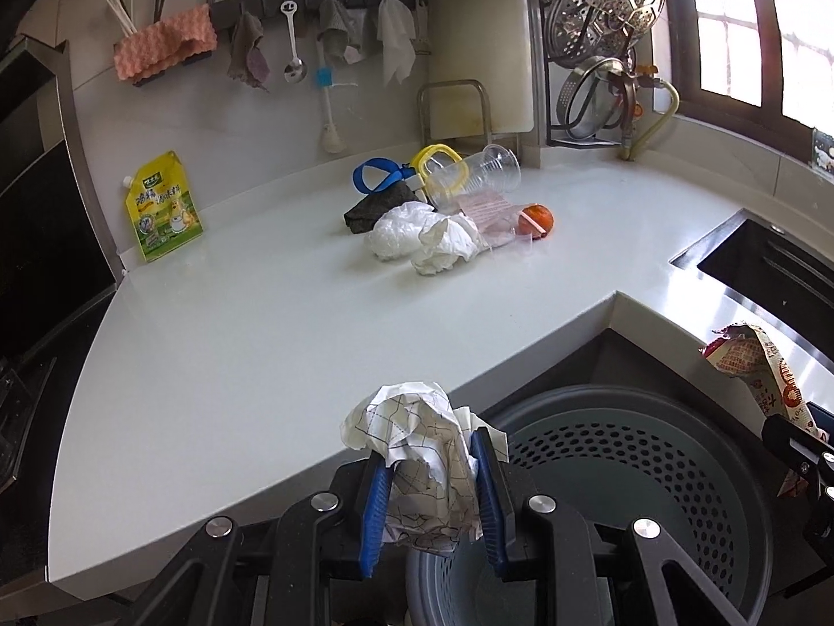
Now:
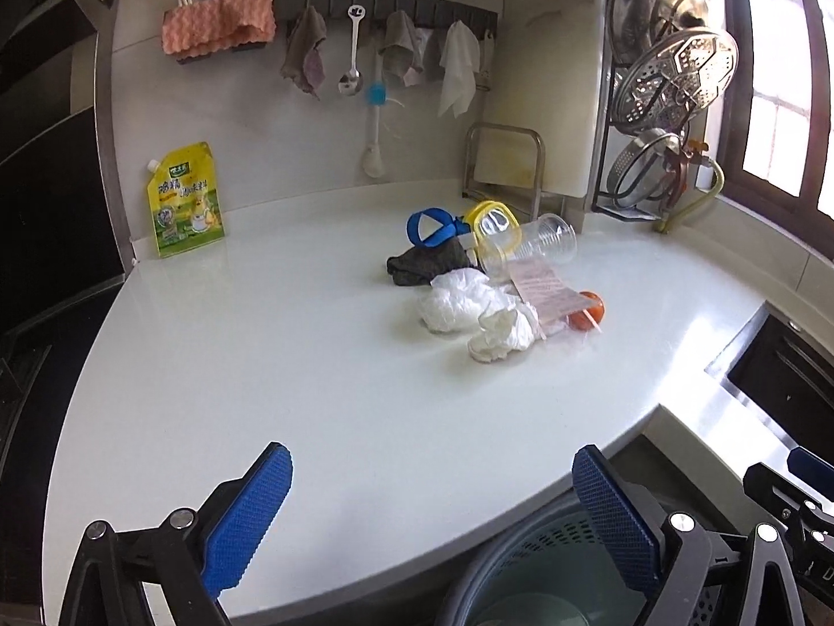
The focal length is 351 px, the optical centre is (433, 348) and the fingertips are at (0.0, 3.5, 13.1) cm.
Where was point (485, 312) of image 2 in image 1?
[423, 230]
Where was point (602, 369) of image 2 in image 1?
[552, 269]
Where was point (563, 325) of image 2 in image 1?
[511, 237]
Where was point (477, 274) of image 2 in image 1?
[420, 205]
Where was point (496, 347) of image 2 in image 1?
[434, 254]
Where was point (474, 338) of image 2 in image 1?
[416, 254]
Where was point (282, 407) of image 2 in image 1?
[250, 354]
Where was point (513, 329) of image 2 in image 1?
[445, 235]
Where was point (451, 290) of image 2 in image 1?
[393, 219]
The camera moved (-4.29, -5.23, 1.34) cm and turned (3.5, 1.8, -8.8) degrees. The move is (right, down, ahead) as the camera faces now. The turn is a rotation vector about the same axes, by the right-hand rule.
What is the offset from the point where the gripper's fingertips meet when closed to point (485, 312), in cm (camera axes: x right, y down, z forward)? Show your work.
Match in image 1: (423, 230)
Lens distortion: too large to triangulate
Depth ≈ 28.7 cm
Right of the camera = (x − centre x) × depth ÷ focal length = (485 − 433) × 28.7 ÷ 351 = 4.3 cm
Down from the camera = (y − centre y) × depth ÷ focal length = (312 − 348) × 28.7 ÷ 351 = -2.9 cm
Offset = (right, down, depth) − fingertips = (4.3, -2.9, 28.7) − (0.0, 3.5, 13.1) = (4.3, -6.4, 15.6) cm
Between the fingers? no
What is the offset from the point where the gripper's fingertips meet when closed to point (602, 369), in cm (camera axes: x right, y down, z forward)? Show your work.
Match in image 1: (552, 269)
Lens distortion: too large to triangulate
Depth ≈ 27.1 cm
Right of the camera ≈ 14.2 cm
Down from the camera ≈ 1.8 cm
Offset = (right, down, depth) − fingertips = (14.2, 1.8, 27.1) − (0.0, 3.5, 13.1) = (14.2, -1.7, 14.0) cm
Between the fingers? no
